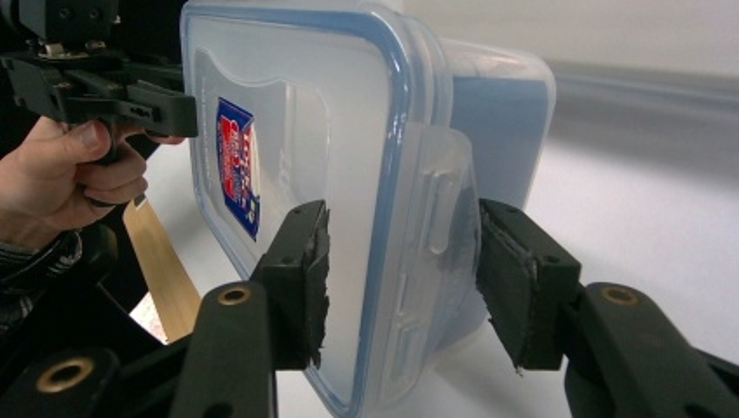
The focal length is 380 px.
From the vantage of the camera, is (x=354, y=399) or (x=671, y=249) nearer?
(x=354, y=399)

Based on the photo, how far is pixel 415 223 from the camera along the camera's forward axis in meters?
0.09

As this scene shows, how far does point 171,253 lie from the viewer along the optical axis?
38.1 cm

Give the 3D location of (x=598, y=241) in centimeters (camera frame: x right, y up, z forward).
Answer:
(10.0, -1.4, 16.4)

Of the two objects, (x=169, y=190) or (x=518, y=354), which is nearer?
(x=518, y=354)

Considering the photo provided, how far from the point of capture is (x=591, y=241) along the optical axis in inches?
6.51

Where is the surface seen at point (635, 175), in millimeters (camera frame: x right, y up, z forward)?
(120, 15, 170)

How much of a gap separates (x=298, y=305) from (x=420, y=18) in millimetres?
295

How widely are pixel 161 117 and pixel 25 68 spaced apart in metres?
0.09

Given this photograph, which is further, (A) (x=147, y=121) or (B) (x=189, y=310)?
(B) (x=189, y=310)

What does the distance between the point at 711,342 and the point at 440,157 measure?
125 millimetres

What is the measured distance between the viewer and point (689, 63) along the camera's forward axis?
16.6cm

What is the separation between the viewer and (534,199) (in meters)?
0.19

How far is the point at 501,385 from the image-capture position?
0.15 meters

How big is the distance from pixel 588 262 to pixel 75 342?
494 mm

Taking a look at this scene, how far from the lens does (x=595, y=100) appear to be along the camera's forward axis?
20.0 centimetres

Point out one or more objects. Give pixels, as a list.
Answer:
- container (304, 112)

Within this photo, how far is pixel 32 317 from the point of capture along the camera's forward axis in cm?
36.1
